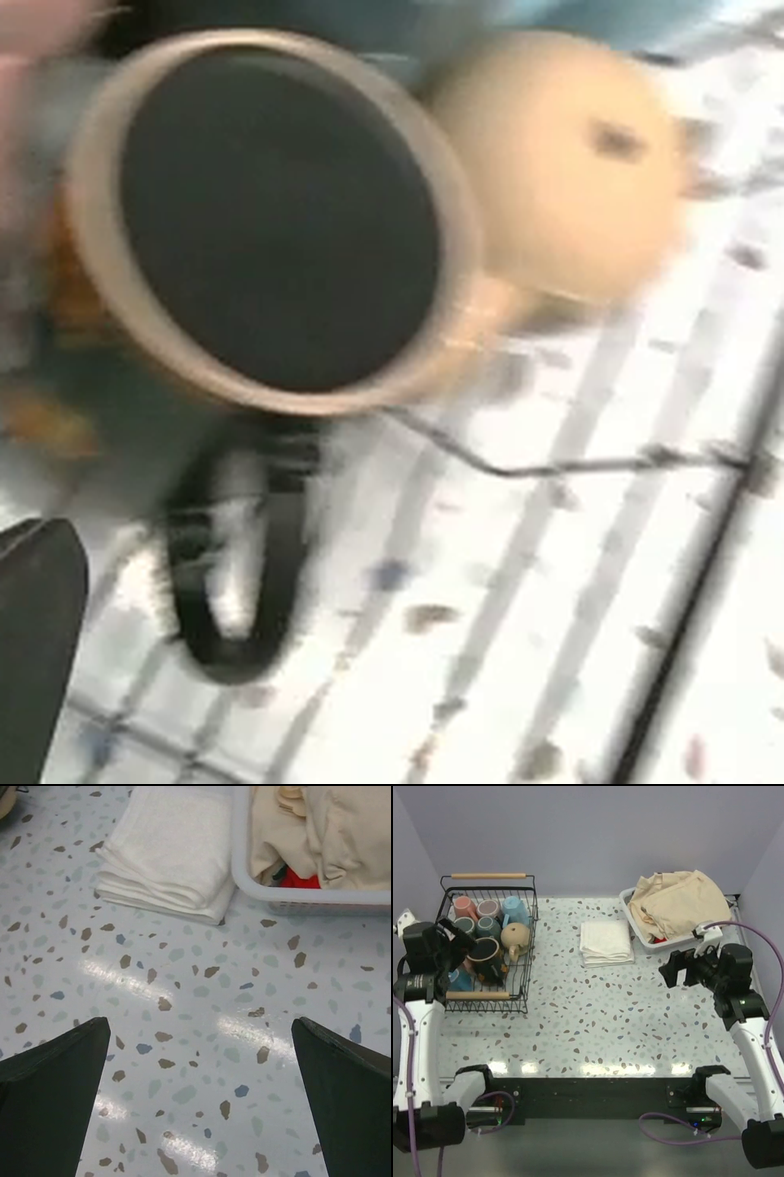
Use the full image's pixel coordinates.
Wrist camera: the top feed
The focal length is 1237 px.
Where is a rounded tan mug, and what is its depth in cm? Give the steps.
Pixel: (564, 156)
Endpoints: (560, 35), (563, 320)
Size in pixels = sqrt((563 - 560)^2 + (320 - 35)^2) = 285 px
True size: about 8.9 cm
Depth = focal length * true size / size in pixels = 1237 * 8.9 / 285 = 38.6 cm
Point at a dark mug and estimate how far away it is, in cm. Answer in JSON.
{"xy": [263, 219], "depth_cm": 29.5}
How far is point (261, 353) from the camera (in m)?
0.28
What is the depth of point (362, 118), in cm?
31.4
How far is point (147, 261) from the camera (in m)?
0.28
